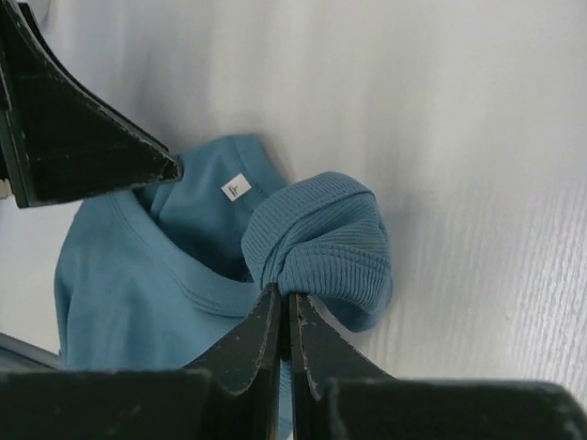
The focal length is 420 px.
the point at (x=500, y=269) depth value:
22.1 centimeters.
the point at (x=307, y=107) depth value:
26.3 centimeters.
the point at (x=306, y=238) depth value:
15.5 centimeters.
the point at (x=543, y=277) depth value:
21.3 centimeters.
